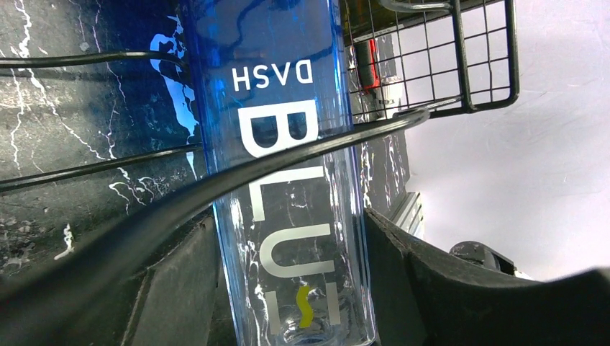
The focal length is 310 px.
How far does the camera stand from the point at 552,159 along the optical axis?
538 mm

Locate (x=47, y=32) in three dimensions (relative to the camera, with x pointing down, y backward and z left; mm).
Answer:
(-53, -113, 93)

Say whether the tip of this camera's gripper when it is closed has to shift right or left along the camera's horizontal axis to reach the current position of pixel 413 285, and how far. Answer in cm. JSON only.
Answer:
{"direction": "right", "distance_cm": 3.2}

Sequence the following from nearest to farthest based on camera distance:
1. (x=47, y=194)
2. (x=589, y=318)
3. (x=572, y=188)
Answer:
(x=589, y=318)
(x=47, y=194)
(x=572, y=188)

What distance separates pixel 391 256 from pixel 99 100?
12.9cm

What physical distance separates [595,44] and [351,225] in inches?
23.75

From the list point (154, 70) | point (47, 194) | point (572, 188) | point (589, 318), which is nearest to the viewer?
point (589, 318)

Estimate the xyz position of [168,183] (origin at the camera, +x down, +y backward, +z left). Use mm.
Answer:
(4, -153, 64)

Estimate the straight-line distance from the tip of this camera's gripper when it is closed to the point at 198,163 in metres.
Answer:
0.062

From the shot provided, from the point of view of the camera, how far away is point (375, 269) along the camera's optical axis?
117 mm

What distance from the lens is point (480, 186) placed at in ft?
1.993

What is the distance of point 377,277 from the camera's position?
11.6 cm

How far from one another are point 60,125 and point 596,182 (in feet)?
2.341

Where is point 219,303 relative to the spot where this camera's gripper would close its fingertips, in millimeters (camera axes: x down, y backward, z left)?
(54, -26, 43)

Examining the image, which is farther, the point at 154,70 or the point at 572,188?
the point at 572,188

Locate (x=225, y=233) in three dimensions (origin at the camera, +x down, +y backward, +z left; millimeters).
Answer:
(22, -118, 28)

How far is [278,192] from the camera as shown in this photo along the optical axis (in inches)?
4.76

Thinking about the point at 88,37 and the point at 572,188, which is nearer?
the point at 88,37

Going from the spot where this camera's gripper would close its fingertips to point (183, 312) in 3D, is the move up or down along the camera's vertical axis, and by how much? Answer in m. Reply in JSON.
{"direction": "down", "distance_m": 0.022}

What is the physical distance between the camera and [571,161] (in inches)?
20.70

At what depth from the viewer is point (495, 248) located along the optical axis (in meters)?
0.624

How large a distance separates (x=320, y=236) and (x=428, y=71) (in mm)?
574

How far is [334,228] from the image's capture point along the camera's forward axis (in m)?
0.124

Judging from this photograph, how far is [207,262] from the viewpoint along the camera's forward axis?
4.36 inches

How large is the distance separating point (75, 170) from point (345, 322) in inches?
4.71

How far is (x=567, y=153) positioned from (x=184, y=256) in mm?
660

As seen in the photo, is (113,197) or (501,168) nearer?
(113,197)
